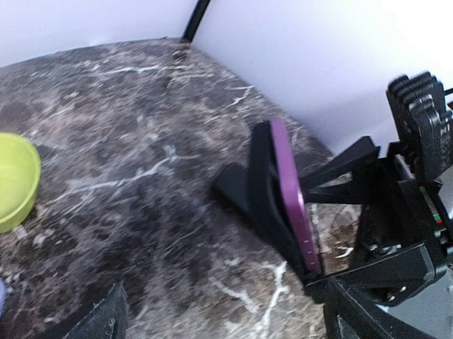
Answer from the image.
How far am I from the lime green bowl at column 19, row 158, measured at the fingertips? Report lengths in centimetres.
26.1

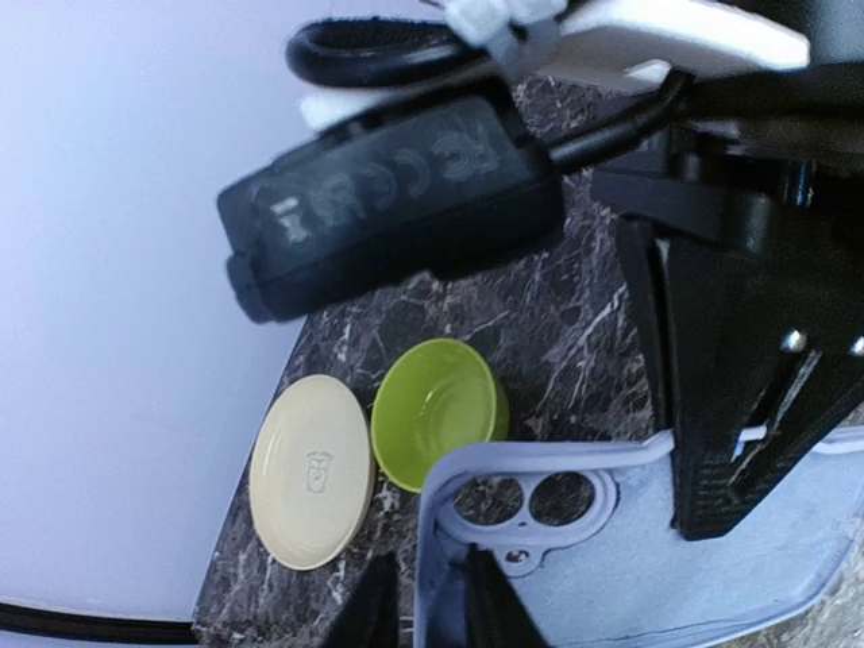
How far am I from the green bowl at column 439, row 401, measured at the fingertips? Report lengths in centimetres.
27.7

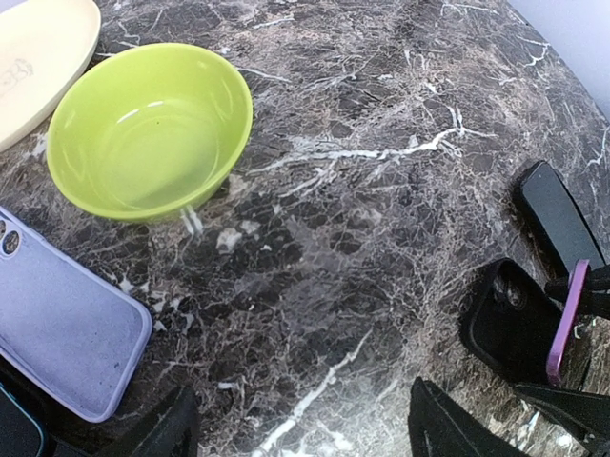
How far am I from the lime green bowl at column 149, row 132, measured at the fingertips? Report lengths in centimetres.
17.7

